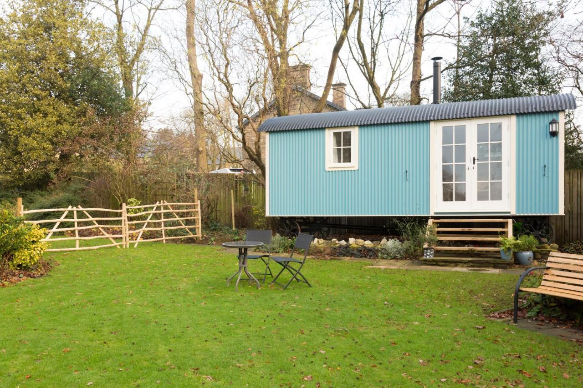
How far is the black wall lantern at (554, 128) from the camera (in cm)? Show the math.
Endpoints: (554, 118), (554, 137)
Physical size ≈ 37.4 cm
Size in pixels = 137 − 118 = 19 px
Focal length ≈ 460 px
Distance from the camera = focal length × physical size / size in pixels = 460 × 37.4 / 19 = 905.5 cm
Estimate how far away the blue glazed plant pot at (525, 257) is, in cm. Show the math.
Endpoints: (515, 257), (533, 257)
Physical size ≈ 34.7 cm
Size in pixels = 533 − 515 = 18 px
Distance from the camera = focal length × physical size / size in pixels = 460 × 34.7 / 18 = 886.8 cm
